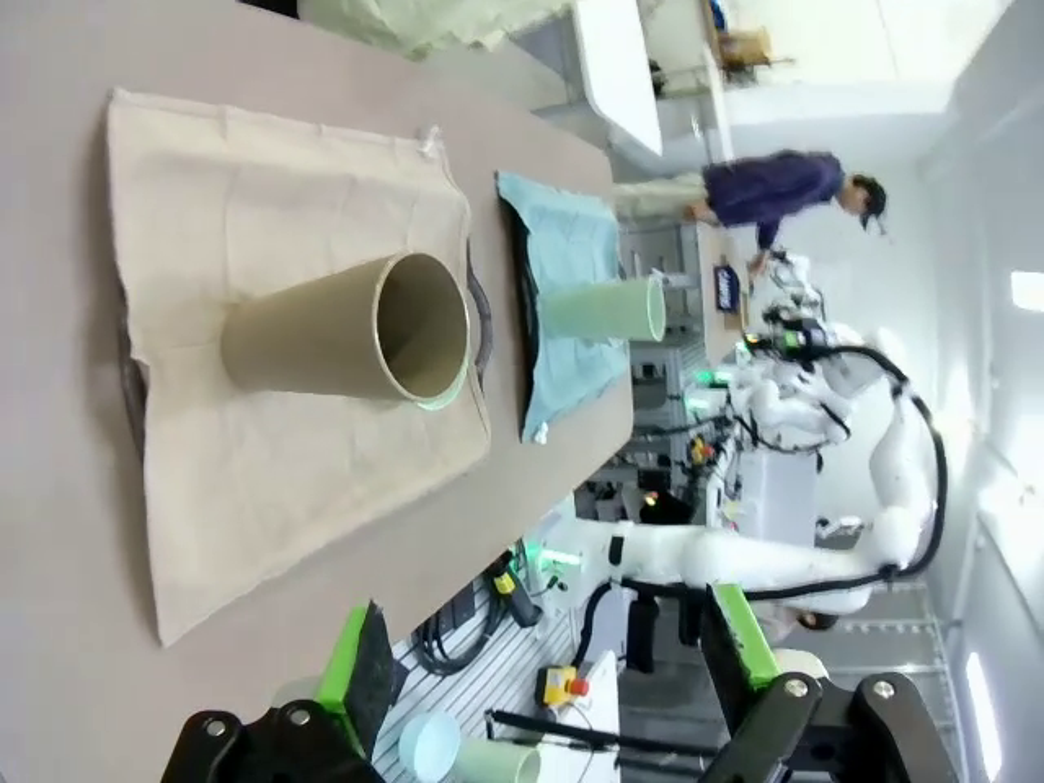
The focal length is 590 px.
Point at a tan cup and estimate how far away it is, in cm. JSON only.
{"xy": [351, 331], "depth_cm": 29.6}
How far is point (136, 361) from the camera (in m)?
0.295
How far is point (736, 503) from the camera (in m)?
2.559
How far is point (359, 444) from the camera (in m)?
0.503
